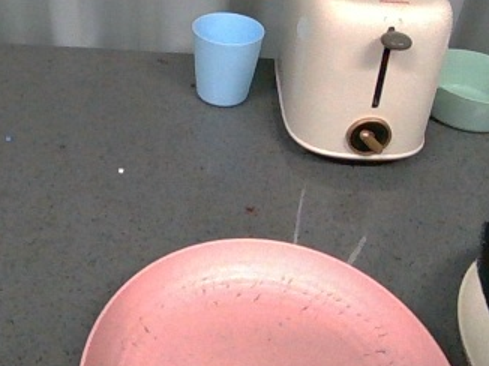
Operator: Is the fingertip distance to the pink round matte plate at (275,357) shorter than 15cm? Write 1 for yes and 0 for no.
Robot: 0
